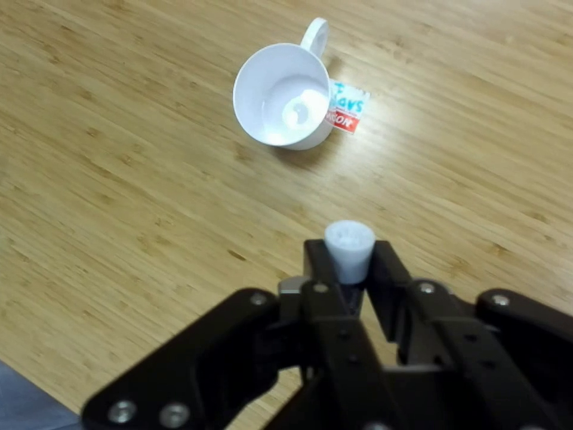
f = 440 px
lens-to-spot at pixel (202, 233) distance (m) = 0.42
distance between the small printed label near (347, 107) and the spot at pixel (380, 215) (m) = 0.10
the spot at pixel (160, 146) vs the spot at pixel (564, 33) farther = spot at pixel (160, 146)
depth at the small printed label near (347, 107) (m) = 0.39
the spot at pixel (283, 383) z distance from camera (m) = 0.41
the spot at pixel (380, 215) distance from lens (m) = 0.39
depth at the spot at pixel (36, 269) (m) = 0.47
